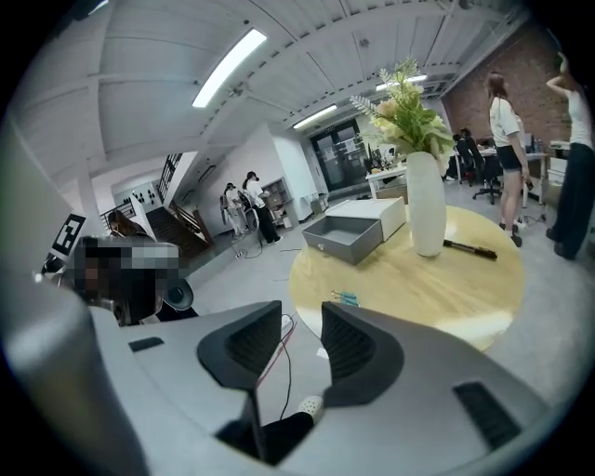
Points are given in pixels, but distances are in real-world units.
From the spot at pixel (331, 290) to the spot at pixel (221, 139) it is 4.109 m.
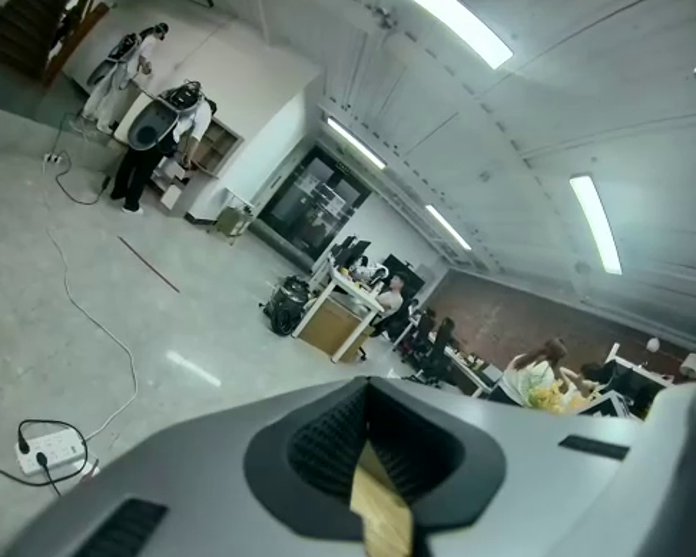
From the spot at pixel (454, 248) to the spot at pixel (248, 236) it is 4.360 m.
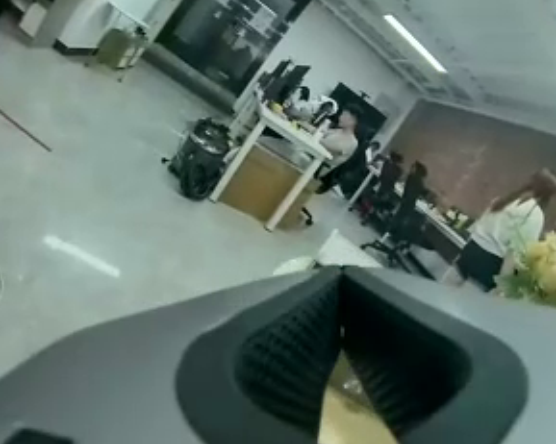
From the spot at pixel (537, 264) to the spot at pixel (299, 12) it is 4.570 m.
